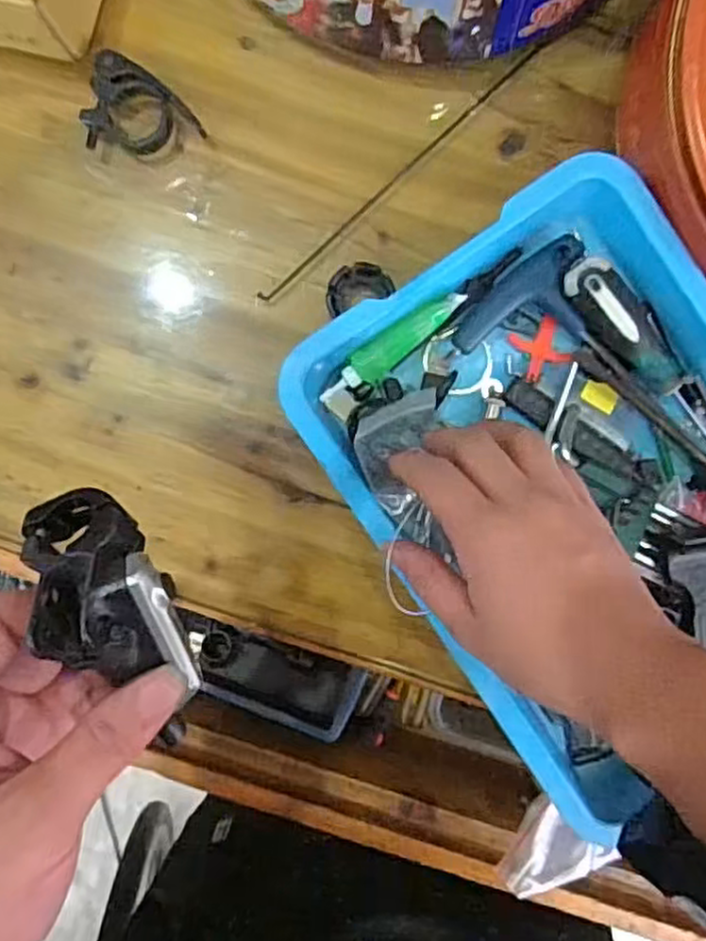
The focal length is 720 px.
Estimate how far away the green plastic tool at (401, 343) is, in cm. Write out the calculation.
Opposite edges: (325, 404), (450, 293)
Physical size across the line of sight ≈ 9.2 cm
Size in the image = sqrt((450 - 325)^2 + (404 - 293)^2) = 167 px
Depth = focal length * physical size / size in the image = 720 * 9.2 / 167 = 39.7 cm
